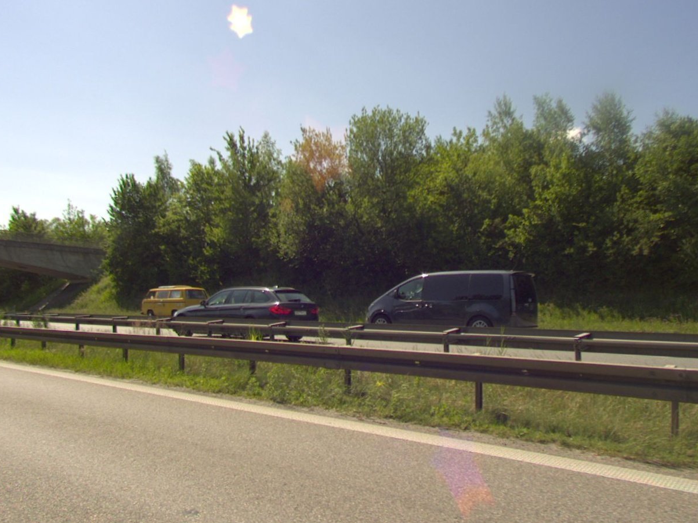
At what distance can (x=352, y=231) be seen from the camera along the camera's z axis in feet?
111

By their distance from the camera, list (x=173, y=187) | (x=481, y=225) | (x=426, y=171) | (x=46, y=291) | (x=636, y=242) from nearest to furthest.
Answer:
(x=636, y=242) → (x=481, y=225) → (x=426, y=171) → (x=173, y=187) → (x=46, y=291)

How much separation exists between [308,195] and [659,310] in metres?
21.0

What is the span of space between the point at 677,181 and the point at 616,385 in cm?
2384

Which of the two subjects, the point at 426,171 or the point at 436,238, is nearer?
the point at 436,238

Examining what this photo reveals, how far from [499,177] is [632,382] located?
28.4m

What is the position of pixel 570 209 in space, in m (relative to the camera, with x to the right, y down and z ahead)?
(10.74, -2.43, 28.88)

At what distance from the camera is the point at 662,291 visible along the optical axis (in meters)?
27.2

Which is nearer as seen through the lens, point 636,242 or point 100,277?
point 636,242

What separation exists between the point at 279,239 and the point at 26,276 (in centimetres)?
4523

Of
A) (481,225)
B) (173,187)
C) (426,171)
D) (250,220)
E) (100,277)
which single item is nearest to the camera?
(481,225)

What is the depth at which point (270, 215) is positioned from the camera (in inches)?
1743

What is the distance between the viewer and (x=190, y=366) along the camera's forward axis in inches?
433

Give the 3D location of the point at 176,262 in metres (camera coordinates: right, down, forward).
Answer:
(-15.44, 0.10, 51.07)

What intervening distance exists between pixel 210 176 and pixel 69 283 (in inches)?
1056

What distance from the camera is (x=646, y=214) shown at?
1077 inches

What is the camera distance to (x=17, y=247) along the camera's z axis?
59.9 metres

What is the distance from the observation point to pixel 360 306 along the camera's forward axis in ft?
44.5

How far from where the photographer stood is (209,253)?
50629 mm

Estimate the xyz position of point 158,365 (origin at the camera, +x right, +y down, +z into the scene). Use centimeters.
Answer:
(-376, 199, 1116)

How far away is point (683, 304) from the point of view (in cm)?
2572

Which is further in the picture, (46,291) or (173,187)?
(46,291)

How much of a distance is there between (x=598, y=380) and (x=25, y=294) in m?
78.5
